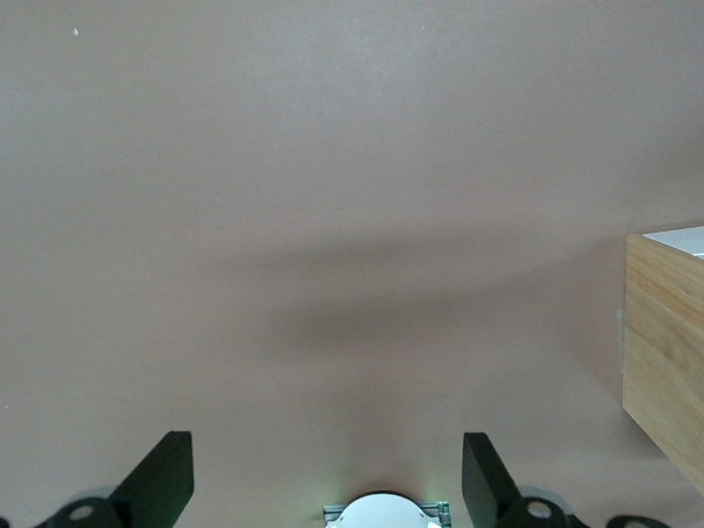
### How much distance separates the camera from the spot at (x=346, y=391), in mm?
about 656mm

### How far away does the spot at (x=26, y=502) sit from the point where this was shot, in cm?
about 73.9cm

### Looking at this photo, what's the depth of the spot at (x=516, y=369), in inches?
about 25.0in

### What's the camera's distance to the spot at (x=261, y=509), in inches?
about 28.5in

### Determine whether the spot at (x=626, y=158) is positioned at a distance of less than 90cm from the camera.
yes

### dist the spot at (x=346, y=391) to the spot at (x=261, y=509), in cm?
about 25.9cm

